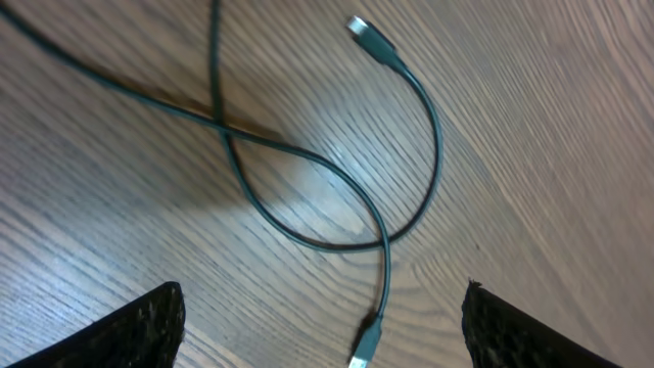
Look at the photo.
Estimate how far from the lens point (380, 237) is. Round it. Don't use digits.
Twenty-three centimetres.
does the camera sit more than 30 centimetres from point (75, 246)
True or false?
False.
How far off is point (236, 173) from whoever took this picture? Round it. Don't use digits.
Nineteen centimetres.
How far is point (380, 237) located from point (420, 257)? Round it. Don't use digits.
Four centimetres.
Camera distance of point (582, 239)? Round it. Don't use digits.
Twenty-seven centimetres.
Estimate the distance between the camera and point (607, 221). Round it. Don't use digits.
Twenty-seven centimetres.
